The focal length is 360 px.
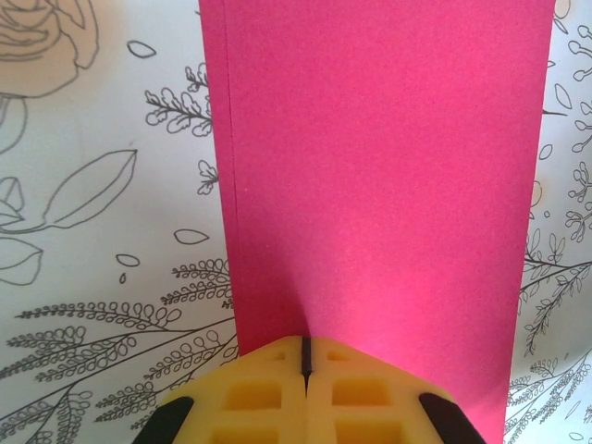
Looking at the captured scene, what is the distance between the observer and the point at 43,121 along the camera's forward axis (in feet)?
0.205

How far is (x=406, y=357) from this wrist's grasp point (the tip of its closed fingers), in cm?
3.6

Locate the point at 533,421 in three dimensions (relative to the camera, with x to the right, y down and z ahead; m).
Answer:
(0.098, 0.083, 0.149)

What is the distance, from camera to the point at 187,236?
77 millimetres

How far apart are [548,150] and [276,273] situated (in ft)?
0.317

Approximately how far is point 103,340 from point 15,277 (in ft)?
0.068

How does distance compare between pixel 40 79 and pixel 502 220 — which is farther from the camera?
pixel 502 220

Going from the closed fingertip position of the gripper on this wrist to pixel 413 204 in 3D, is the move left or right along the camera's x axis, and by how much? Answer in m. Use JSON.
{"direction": "right", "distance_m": 0.029}

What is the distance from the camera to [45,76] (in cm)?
6.1

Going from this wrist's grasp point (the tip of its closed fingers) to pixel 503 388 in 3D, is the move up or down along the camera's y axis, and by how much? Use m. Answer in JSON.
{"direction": "down", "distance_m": 0.029}

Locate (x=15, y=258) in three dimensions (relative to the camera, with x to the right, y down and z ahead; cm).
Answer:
(-5.2, 0.7, 6.5)

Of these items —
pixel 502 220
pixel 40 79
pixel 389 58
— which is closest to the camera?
pixel 40 79

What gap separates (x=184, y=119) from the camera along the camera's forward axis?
0.071m

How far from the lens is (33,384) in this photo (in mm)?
71

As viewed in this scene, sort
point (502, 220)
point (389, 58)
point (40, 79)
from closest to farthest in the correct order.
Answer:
point (40, 79) → point (389, 58) → point (502, 220)

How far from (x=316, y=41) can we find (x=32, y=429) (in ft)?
0.330

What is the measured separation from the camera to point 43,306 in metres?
0.069

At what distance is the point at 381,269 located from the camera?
9.9 cm

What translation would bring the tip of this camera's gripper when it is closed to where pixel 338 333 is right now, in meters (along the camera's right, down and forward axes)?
(0.009, -0.004, 0.004)

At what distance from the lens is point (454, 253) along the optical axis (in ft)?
0.355

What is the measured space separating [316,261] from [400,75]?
5.0 centimetres

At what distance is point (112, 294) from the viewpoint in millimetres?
73

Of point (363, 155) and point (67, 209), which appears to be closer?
point (67, 209)

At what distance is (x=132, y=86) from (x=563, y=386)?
0.192 meters

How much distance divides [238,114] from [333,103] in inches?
0.88

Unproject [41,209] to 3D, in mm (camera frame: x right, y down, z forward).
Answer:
(-47, -2, 65)
